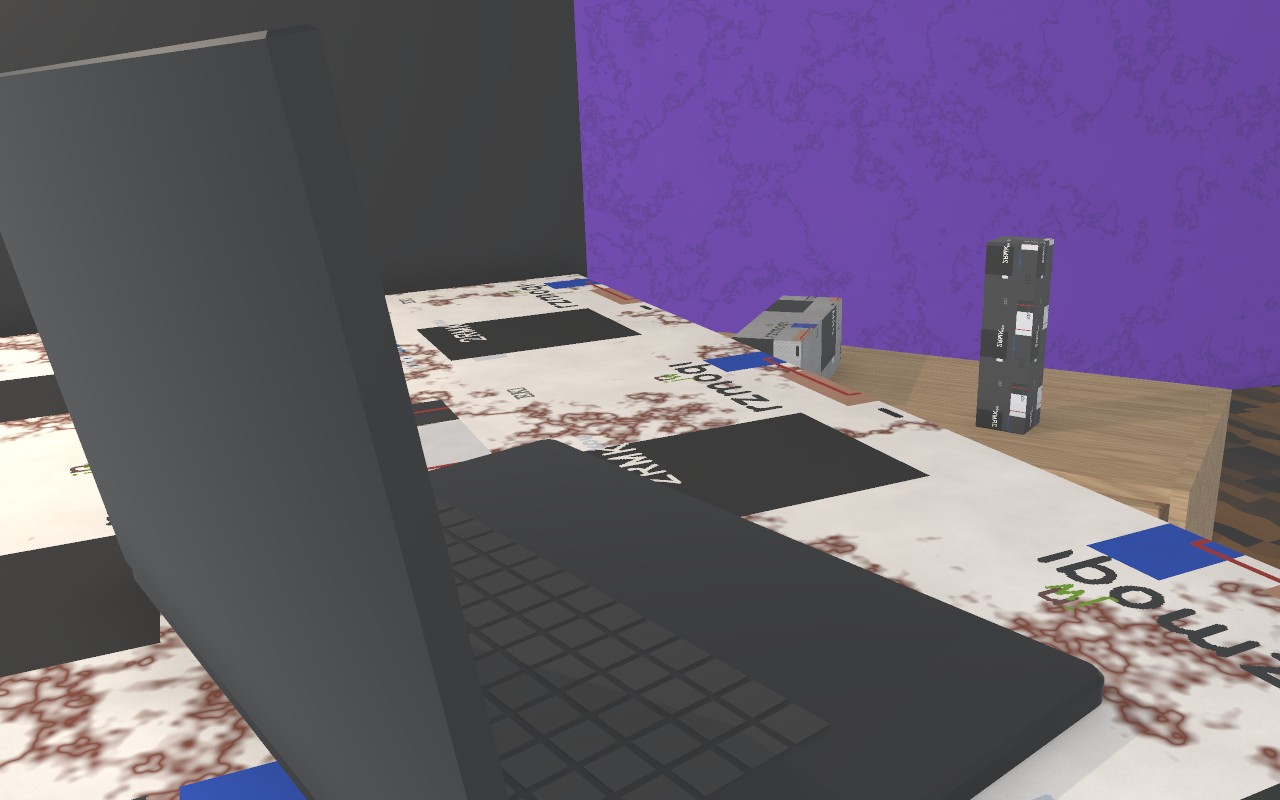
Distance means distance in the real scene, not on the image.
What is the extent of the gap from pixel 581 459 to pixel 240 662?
27.1 centimetres

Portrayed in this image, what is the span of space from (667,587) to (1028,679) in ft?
0.473

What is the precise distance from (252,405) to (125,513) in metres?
0.254

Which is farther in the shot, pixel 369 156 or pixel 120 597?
pixel 369 156

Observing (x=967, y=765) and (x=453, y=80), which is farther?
(x=453, y=80)

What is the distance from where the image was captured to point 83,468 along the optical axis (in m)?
0.637

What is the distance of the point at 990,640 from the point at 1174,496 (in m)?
0.531

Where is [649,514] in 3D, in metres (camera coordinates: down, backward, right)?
(0.055, -0.509, 0.005)

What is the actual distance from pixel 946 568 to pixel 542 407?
0.333 m

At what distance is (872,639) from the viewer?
39.0cm

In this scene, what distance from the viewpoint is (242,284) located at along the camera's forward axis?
193mm

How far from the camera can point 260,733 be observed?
35.8cm

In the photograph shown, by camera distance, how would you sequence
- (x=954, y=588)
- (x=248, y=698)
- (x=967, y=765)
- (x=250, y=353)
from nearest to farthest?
(x=250, y=353)
(x=967, y=765)
(x=248, y=698)
(x=954, y=588)

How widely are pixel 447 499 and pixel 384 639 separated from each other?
0.339 m

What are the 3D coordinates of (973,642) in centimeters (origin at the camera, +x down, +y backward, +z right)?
(8.9, -38.6, 12.2)

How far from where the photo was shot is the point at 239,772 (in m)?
0.346

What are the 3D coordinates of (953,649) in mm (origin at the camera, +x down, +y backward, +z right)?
(91, -382, 114)

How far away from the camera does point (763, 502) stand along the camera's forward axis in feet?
1.803

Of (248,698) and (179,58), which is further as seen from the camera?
(248,698)

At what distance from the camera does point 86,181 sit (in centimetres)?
26.8

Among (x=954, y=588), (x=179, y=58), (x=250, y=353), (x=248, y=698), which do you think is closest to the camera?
(x=179, y=58)

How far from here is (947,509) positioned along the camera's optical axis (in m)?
0.533

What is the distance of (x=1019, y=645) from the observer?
383 mm
